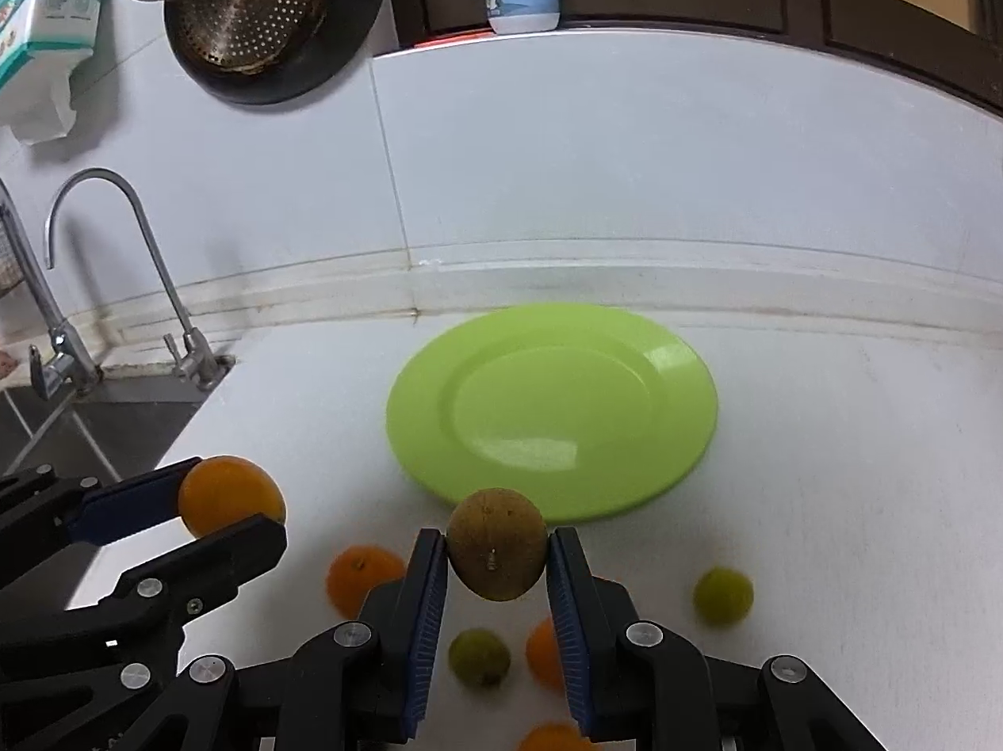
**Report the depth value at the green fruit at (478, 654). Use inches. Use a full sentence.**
The green fruit at (478, 654) appears at a camera distance of 7.3 in.

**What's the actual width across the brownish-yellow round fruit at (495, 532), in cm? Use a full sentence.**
The width of the brownish-yellow round fruit at (495, 532) is 2.3 cm.

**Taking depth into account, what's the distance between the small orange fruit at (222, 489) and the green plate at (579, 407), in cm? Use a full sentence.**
Measured in 3D, the distance from the small orange fruit at (222, 489) to the green plate at (579, 407) is 24.1 cm.

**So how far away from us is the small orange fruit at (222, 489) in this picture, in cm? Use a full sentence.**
Seen from the camera, the small orange fruit at (222, 489) lies at a depth of 13.2 cm.

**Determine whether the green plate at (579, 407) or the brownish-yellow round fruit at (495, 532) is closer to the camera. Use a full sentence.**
In the depth comparison of the green plate at (579, 407) and the brownish-yellow round fruit at (495, 532), the closer one is the brownish-yellow round fruit.

